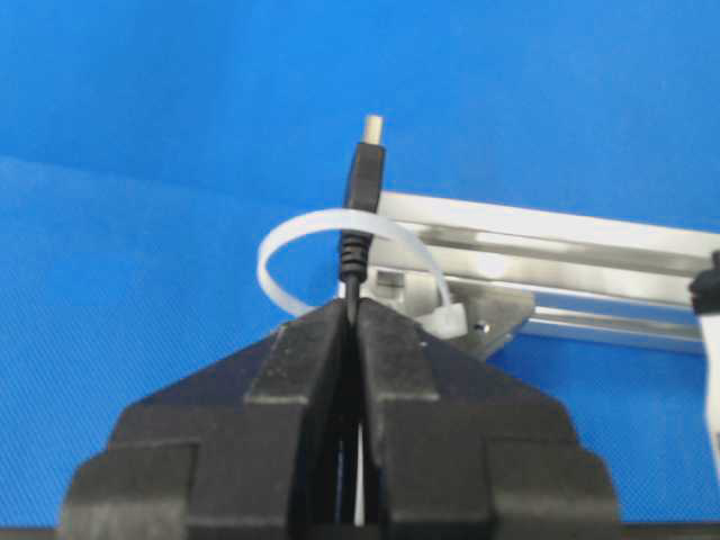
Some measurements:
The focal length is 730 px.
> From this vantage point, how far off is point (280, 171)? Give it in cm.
25.8 cm
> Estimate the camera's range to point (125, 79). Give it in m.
0.273 m
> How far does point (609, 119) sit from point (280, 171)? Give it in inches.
5.2 in
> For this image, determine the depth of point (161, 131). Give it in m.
0.261 m
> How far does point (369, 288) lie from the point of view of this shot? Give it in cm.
20.4 cm
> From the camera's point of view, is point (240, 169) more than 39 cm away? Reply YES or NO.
NO
